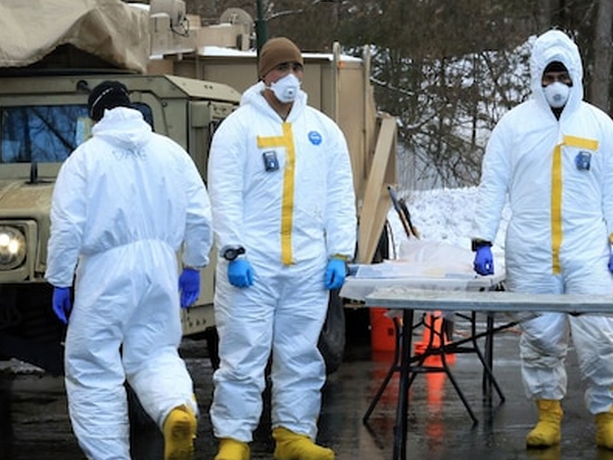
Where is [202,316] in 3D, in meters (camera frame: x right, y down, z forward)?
(-0.59, 0.49, 11.06)

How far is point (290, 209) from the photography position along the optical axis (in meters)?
9.15

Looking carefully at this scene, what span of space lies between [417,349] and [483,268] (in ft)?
14.0

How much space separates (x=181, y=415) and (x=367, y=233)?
5558 mm

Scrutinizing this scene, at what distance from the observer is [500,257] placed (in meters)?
22.0

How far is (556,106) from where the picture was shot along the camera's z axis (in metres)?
9.66

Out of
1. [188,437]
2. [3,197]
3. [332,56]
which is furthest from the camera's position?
[332,56]

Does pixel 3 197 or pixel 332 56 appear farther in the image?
pixel 332 56

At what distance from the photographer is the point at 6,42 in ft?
36.2

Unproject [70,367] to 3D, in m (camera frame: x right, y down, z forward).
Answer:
(-1.06, 0.62, 8.85)

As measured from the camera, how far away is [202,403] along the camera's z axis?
1180 centimetres

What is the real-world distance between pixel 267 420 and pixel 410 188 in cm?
1887

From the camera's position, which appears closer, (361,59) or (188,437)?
(188,437)

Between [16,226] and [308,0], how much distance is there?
61.5 feet

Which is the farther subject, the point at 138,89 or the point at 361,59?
the point at 361,59

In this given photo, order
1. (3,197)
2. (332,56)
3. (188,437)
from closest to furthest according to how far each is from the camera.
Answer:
(188,437) < (3,197) < (332,56)

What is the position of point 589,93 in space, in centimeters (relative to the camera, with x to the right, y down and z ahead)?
(443, -214, 3078)

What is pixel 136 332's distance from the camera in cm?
891

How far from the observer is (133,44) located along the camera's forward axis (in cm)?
1157

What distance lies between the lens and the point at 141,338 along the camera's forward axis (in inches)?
351

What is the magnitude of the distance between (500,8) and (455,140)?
3.06 meters

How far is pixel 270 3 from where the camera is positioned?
90.0 feet

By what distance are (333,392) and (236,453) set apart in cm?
326
